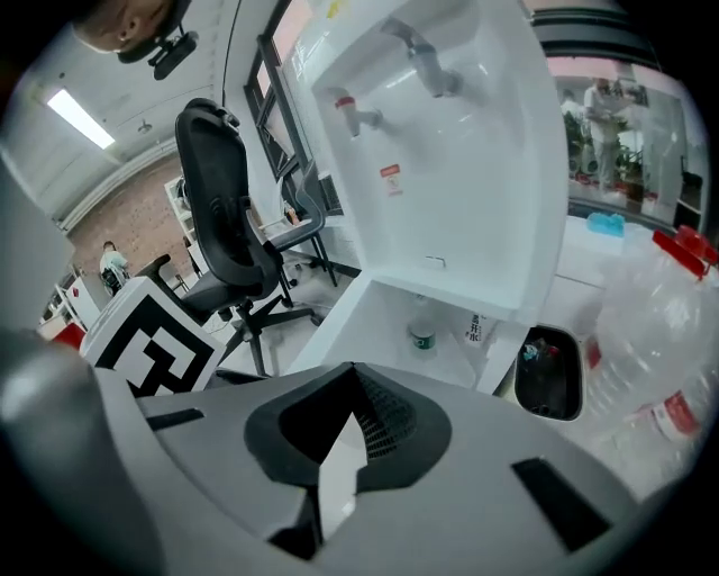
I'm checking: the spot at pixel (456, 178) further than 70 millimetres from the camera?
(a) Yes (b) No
a
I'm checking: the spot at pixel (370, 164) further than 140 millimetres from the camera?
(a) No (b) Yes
b
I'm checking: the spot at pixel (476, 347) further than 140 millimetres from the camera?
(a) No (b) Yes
b
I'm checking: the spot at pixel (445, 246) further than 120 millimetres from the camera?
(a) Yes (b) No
a
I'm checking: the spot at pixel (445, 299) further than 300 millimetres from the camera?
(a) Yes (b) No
b
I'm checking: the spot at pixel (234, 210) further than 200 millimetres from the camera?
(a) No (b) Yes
b
